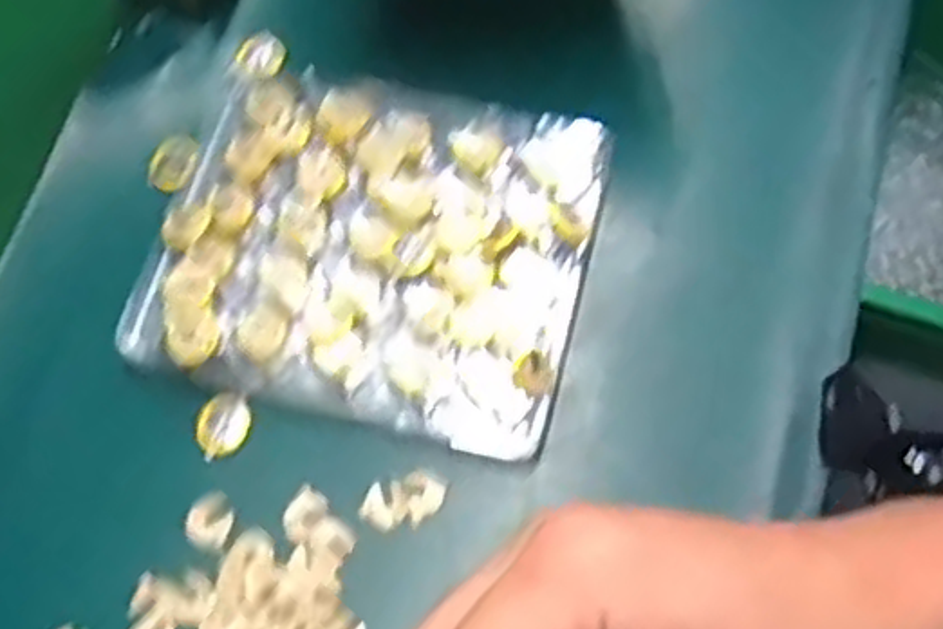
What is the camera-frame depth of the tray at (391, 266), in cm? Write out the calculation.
Opposite edges: (171, 198), (578, 305)
Actual size across the view: about 17.7 cm
Apparent size = sqrt((578 - 171)^2 + (305 - 198)^2) = 421 px
Focal length: about 1090 px
Distance from the camera = focal length * actual size / apparent size = 1090 * 17.7 / 421 = 45.8 cm
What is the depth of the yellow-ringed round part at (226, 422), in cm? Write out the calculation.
Opposite edges: (223, 392), (223, 458)
Actual size across the view: about 2.6 cm
Apparent size = 458 - 392 = 66 px
Distance from the camera = focal length * actual size / apparent size = 1090 * 2.6 / 66 = 42.9 cm
